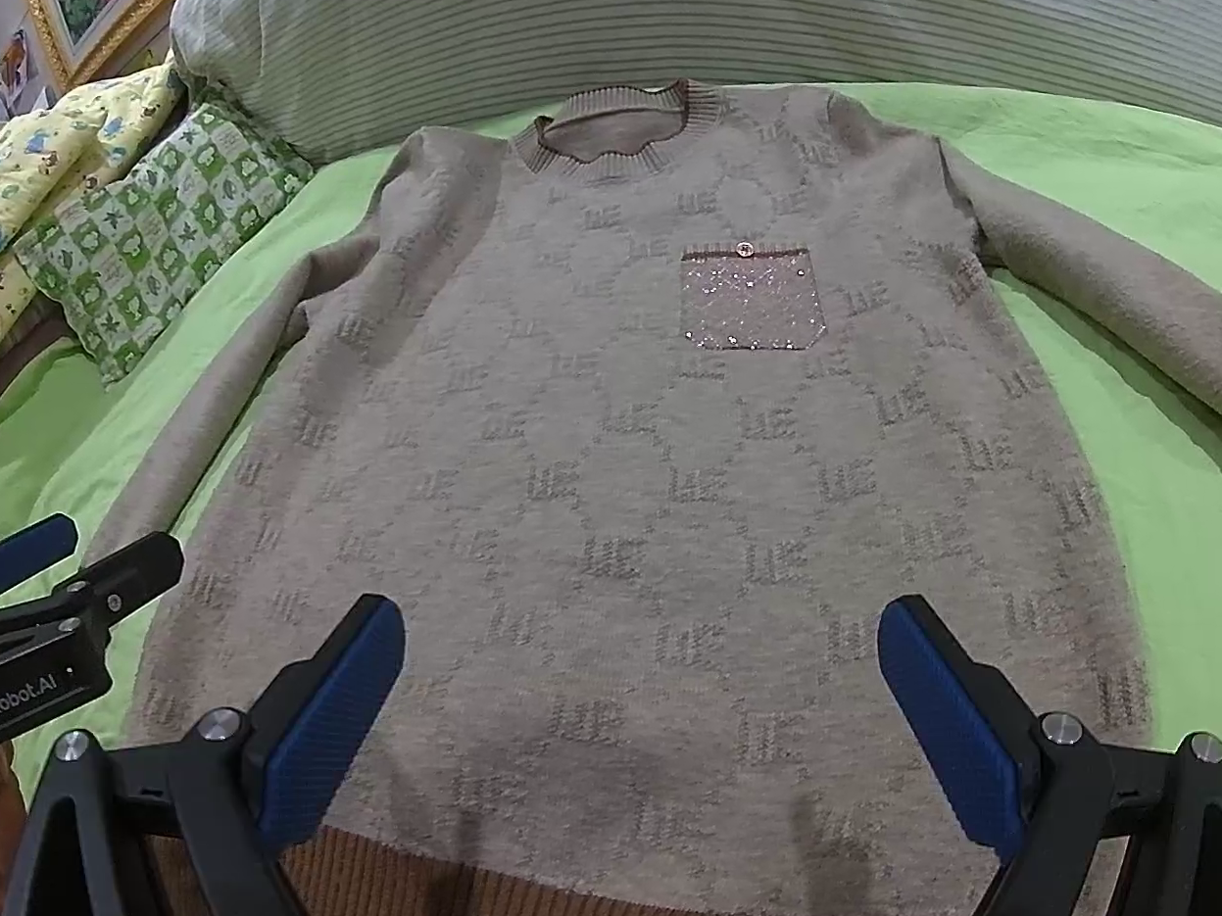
[request] Relative to the beige knitted sweater at [646, 469], where is the sparkly chest pocket at [749, 299] along the camera's left/right, up/down and forward/back axes?
A) right 56 millimeters / up 88 millimeters / forward 53 millimeters
B) left 56 millimeters / up 88 millimeters / forward 53 millimeters
C) left 56 millimeters / down 88 millimeters / forward 53 millimeters
D) right 56 millimeters / down 88 millimeters / forward 53 millimeters
[reply] A
[request] From what you can see, is the sparkly chest pocket at [749, 299] too wide to fit between fingers opened to 160 millimeters?
A) No
B) Yes
[reply] A
